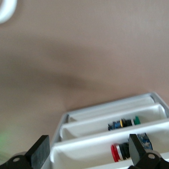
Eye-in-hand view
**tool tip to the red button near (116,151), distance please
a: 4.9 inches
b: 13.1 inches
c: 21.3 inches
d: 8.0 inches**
a

